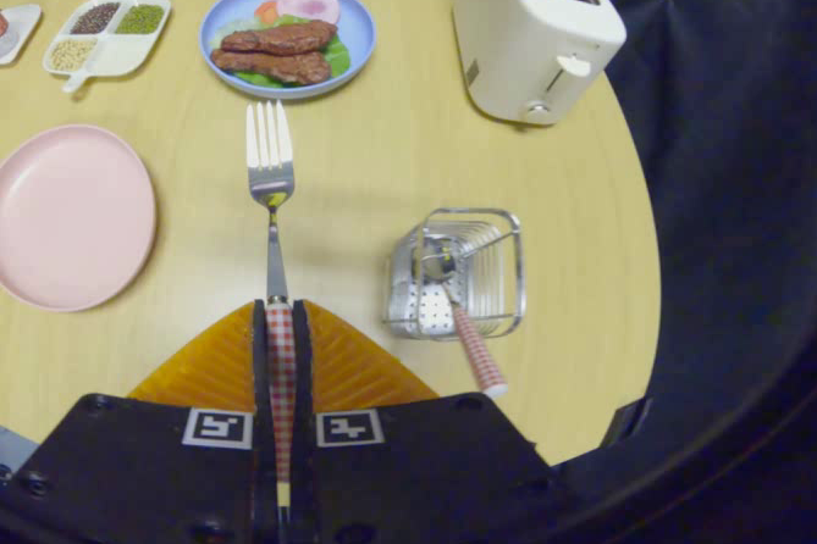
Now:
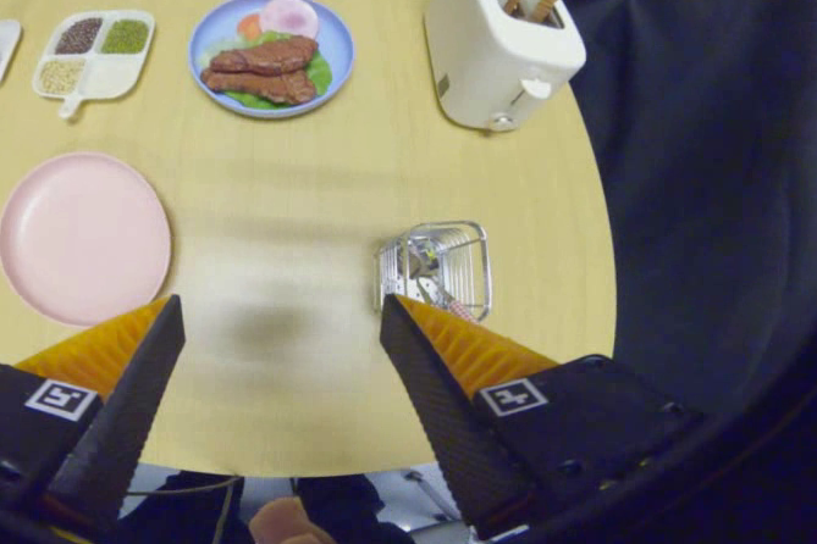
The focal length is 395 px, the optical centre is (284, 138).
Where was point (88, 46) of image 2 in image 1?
[102, 28]
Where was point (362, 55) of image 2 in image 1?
[383, 40]
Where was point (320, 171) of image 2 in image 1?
[332, 157]
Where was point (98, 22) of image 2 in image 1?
[115, 6]
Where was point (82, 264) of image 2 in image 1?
[61, 242]
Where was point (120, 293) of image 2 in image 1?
[95, 275]
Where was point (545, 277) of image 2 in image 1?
[583, 289]
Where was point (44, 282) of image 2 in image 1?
[20, 259]
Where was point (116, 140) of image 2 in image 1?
[117, 118]
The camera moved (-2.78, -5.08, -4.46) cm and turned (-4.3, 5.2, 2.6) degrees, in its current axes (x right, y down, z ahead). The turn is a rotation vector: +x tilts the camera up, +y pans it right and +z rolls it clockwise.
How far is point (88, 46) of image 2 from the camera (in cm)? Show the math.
In image 1: (102, 28)
Lens distortion: too large to triangulate
Depth ≈ 48.8 cm
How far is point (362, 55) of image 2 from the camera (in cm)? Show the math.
In image 1: (383, 40)
Lens distortion: too large to triangulate
Depth ≈ 51.3 cm
